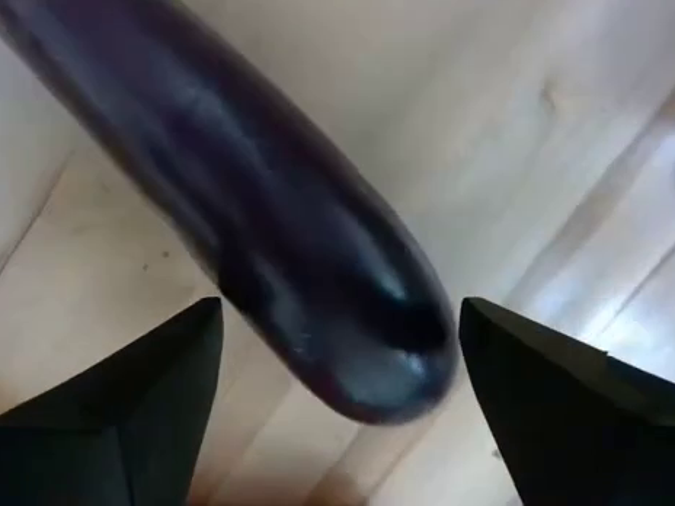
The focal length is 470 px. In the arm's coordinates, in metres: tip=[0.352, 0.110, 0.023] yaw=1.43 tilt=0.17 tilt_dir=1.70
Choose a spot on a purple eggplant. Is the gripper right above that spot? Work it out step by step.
Purple eggplant: at (297, 237)
Where the gripper would land: (355, 324)
Gap right in the image ~ -0.015 m
Gap up in the image ~ 0.025 m
Image right, in the arm's axes = (cos(yaw), sin(yaw)) = (cos(1.43), sin(1.43)) = (0.140, 0.990)
Image up, in the arm's axes = (-sin(yaw), cos(yaw)) = (-0.990, 0.140)
Move = gap right * image right + gap up * image up = -0.015 * (0.140, 0.990) + 0.025 * (-0.990, 0.140) = (-0.027, -0.011) m
Goal = tip + move = (0.352, 0.110) + (-0.027, -0.011) = (0.325, 0.099) m
Length of the move = sqrt((-0.027)**2 + (-0.011)**2) = 0.029 m
Lined up (within 0.02 m)? 0.029 >= 0.02, so no
